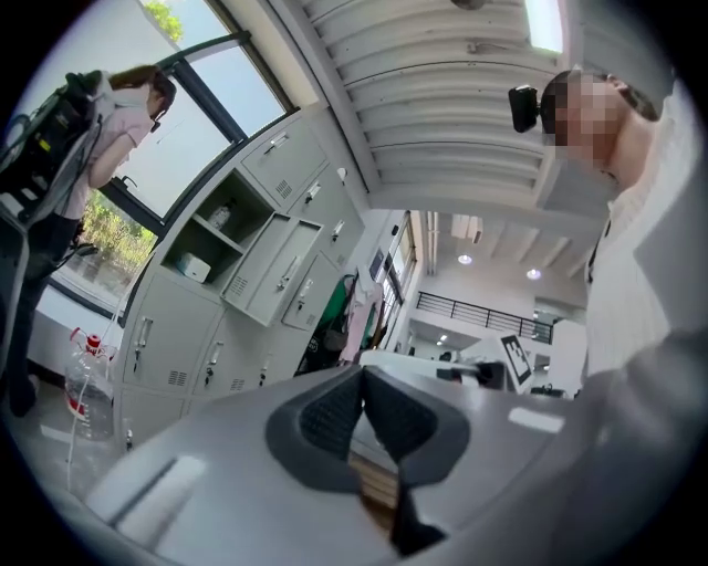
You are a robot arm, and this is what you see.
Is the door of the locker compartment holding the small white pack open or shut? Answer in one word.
Open
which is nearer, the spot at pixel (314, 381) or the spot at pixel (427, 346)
spot at pixel (314, 381)
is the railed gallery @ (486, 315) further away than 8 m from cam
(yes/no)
No.
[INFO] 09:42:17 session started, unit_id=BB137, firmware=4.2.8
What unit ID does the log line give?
The unit ID is BB137.
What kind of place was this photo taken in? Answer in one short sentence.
It is a bright indoor workspace with grey metal lockers beside large windows.
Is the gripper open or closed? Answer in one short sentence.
The gripper looks nearly closed, with its jaw tips together.
